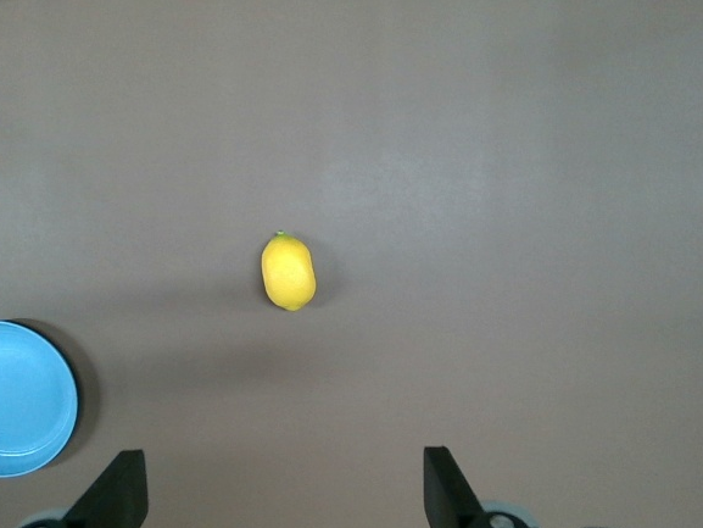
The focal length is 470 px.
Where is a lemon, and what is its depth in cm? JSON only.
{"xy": [285, 261], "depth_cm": 51.3}
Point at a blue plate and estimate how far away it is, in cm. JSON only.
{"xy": [1, 401], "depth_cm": 58.8}
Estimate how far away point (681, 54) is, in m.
0.547
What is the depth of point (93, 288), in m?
0.584
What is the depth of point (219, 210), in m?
0.573
